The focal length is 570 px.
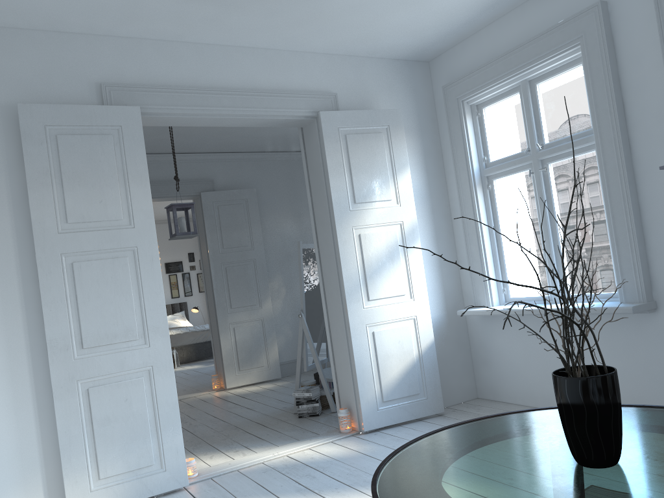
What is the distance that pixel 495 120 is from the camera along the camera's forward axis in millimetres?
4348

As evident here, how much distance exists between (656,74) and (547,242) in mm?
1248

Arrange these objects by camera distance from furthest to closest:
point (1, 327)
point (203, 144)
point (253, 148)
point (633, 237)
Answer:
point (253, 148), point (203, 144), point (633, 237), point (1, 327)

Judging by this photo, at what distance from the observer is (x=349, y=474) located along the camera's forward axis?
10.9 ft

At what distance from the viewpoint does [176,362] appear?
9474 mm

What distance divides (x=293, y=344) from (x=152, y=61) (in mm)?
4339

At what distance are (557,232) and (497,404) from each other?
141cm

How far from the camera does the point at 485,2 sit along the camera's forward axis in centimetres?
382

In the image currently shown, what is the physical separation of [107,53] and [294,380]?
4.28m

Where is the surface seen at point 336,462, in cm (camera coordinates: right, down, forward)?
(3, 126, 358)

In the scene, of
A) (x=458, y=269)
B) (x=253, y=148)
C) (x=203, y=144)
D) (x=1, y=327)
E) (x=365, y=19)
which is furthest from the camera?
(x=253, y=148)

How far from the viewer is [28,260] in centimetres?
323

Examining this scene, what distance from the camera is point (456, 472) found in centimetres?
177

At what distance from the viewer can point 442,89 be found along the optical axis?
4.59 meters

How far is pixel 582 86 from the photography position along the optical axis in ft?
12.1

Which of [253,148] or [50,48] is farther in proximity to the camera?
[253,148]

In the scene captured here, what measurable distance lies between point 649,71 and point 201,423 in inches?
172

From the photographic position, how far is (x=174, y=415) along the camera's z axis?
3.46 meters

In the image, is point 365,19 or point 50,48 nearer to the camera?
point 50,48

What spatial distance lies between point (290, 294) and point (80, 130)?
4234mm

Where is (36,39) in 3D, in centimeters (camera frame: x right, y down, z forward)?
(-172, -128, 335)

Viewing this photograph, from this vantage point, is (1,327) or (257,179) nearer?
(1,327)

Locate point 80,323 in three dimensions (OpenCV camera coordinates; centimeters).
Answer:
(-142, 36, 326)
